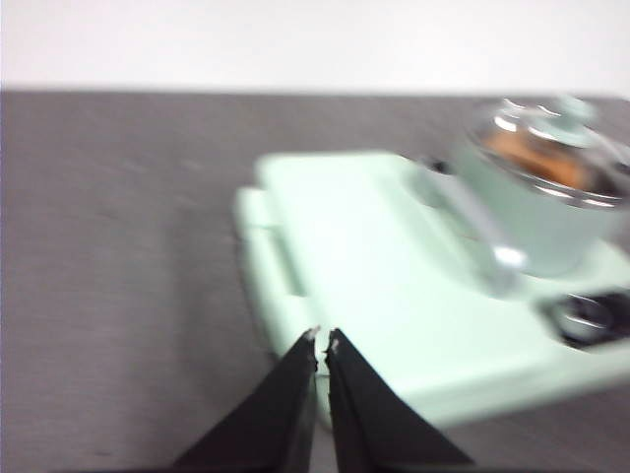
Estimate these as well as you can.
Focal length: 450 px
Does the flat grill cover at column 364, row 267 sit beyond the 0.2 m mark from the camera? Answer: Yes
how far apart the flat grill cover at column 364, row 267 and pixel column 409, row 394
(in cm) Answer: 9.9 cm
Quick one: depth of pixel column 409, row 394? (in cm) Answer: 26.6 cm
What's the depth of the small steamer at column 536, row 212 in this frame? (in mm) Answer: 373 mm
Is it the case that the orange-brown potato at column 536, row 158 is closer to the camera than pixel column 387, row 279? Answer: No
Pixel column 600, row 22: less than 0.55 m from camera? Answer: No
